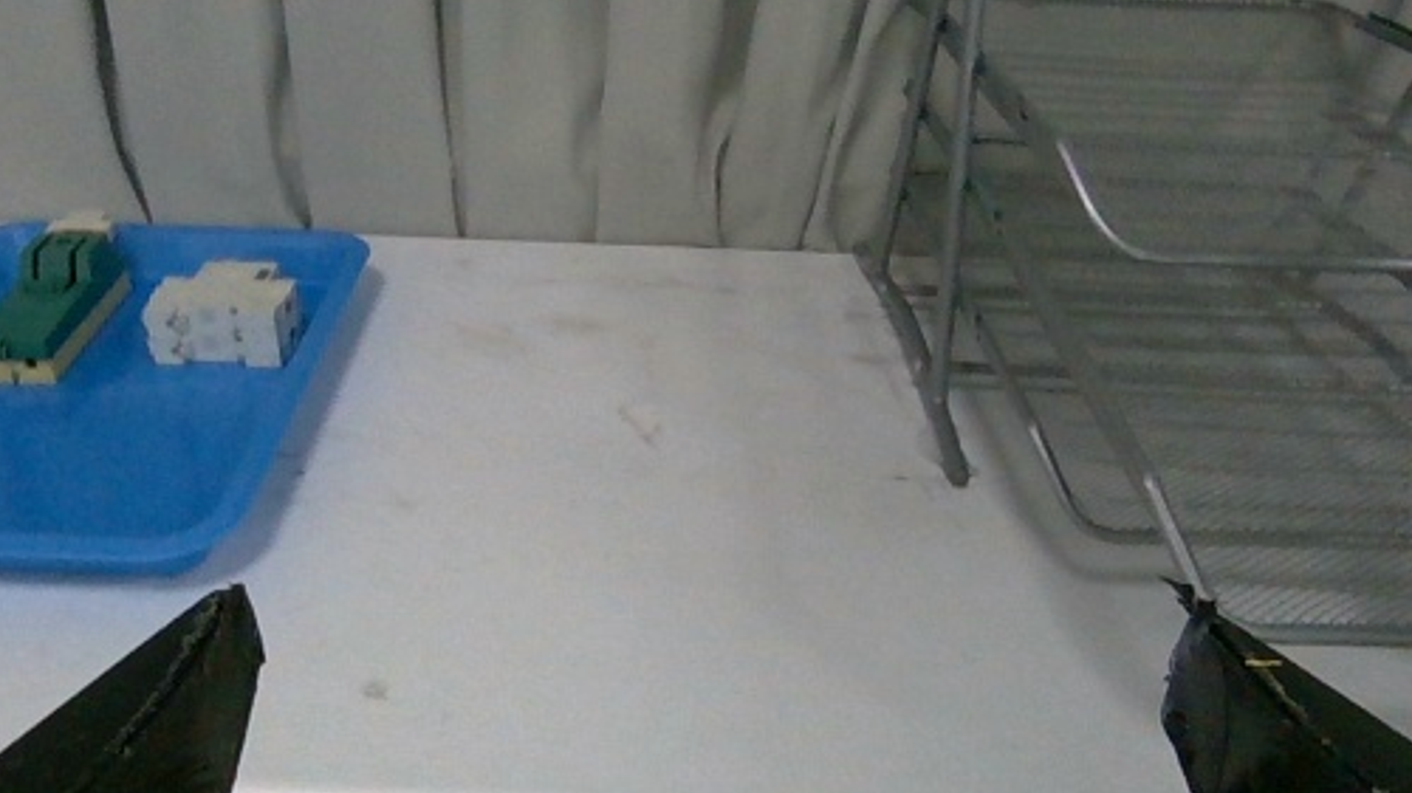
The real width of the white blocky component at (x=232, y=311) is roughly 3.3 inches.
